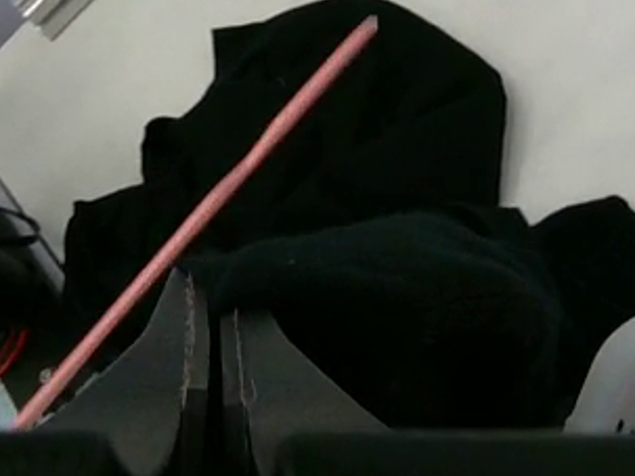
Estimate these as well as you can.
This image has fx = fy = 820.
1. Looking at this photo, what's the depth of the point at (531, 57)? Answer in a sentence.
By my estimate, the point at (531, 57) is 21.4in from the camera.
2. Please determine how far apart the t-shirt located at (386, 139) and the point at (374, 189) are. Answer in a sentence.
Measured in 3D, the distance from the t-shirt located at (386, 139) to the point at (374, 189) is 1.4in.
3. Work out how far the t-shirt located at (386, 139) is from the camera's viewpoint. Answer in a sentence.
In this image, the depth of the t-shirt located at (386, 139) is roughly 20.5in.
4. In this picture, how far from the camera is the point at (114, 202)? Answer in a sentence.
Seen from the camera, the point at (114, 202) lies at a depth of 23.1in.
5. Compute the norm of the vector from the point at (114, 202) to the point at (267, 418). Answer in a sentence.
A string stretched from the point at (114, 202) to the point at (267, 418) would measure 20.9in.
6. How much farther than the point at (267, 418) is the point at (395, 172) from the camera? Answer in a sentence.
The additional distance from the camera to the point at (395, 172), beyond the point at (267, 418), is 16.9in.
